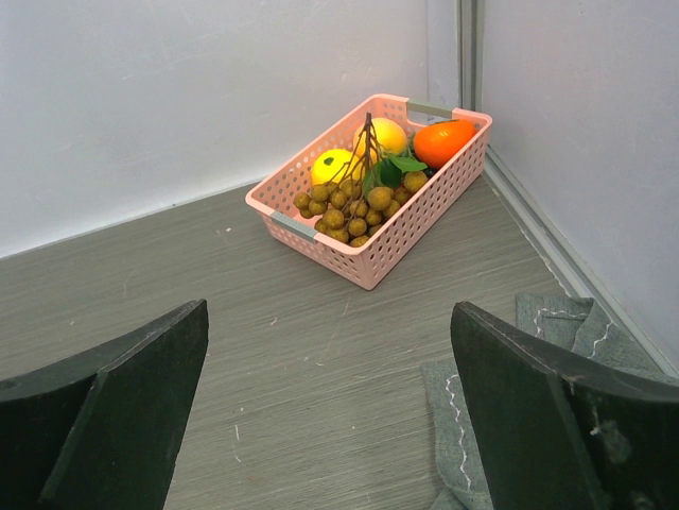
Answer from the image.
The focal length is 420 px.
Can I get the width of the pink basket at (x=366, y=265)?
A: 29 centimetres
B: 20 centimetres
A
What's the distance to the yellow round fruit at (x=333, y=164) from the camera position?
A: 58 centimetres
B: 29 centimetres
A
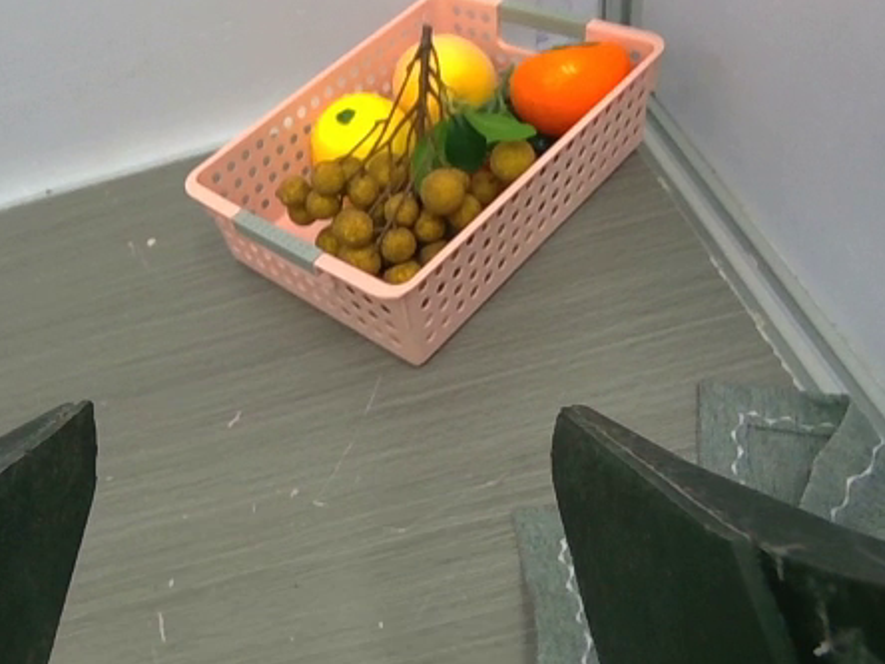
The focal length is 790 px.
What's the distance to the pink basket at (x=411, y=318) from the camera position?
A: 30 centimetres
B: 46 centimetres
B
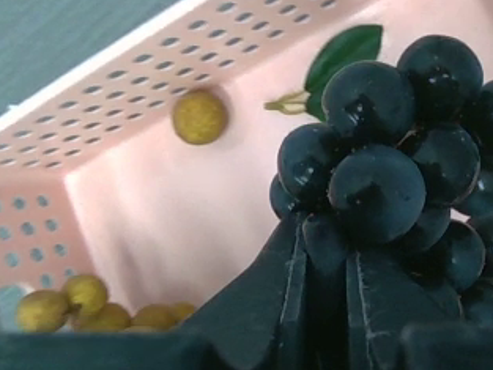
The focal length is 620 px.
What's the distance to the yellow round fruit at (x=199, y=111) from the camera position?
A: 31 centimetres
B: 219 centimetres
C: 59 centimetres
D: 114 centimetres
A
